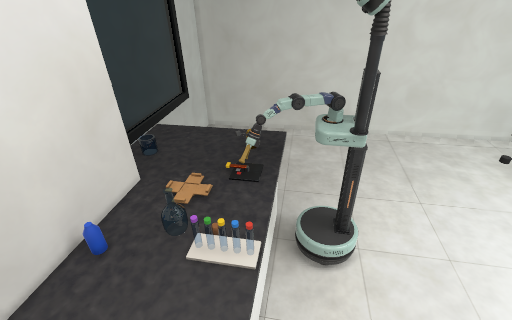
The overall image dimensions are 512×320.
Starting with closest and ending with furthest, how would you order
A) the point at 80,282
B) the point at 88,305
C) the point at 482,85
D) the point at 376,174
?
the point at 88,305 < the point at 80,282 < the point at 376,174 < the point at 482,85

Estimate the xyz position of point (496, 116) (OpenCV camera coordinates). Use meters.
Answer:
(2.855, -0.516, 3.136)

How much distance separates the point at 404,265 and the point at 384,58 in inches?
90.70

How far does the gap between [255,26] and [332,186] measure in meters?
2.05

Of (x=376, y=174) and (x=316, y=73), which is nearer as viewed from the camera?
(x=376, y=174)

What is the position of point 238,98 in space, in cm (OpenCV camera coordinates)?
(-24.0, -84.2, 361.6)

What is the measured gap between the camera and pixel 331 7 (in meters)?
2.88

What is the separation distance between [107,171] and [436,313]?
1.92 m

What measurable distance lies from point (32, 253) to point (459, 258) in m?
2.38

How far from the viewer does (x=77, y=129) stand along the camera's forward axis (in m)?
0.99

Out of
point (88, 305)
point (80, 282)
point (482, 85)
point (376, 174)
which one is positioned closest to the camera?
point (88, 305)

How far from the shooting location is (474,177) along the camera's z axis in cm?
263.7

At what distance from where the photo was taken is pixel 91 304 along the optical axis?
83.3cm

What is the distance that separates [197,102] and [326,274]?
8.463ft

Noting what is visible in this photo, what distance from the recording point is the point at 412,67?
303.2 centimetres

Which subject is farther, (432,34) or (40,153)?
(432,34)

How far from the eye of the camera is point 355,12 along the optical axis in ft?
9.38

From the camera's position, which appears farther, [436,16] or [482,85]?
[482,85]

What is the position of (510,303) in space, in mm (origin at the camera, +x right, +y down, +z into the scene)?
(1506, 849, 1563)

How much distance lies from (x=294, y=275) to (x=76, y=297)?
1267mm

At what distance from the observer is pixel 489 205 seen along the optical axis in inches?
89.98

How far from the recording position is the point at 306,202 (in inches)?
93.33

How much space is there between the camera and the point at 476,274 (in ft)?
5.67
